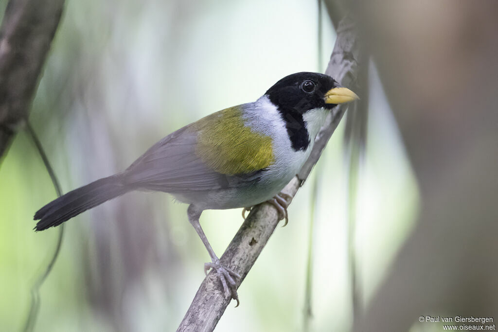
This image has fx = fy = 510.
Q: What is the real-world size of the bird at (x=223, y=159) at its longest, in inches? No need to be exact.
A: 6 in.
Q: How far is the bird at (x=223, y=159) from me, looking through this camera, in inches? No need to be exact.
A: 8 in.
